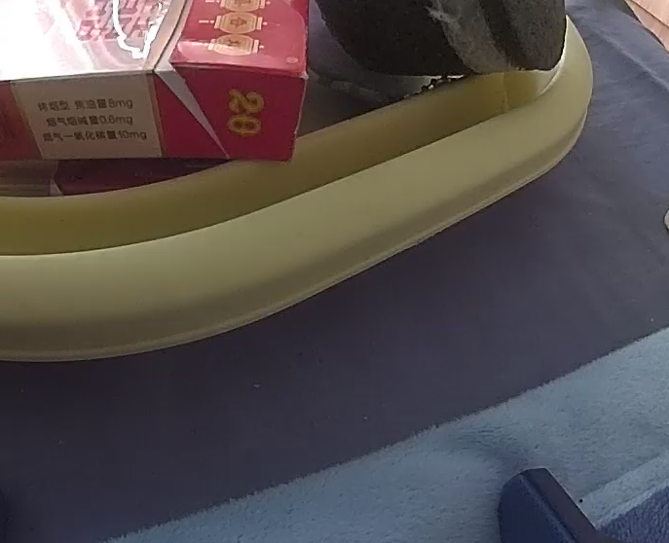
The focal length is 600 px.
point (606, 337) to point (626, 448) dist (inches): 1.5
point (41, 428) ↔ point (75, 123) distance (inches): 2.5
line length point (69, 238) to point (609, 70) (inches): 9.5
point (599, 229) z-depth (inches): 7.1
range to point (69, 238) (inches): 4.4
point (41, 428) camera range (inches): 4.5
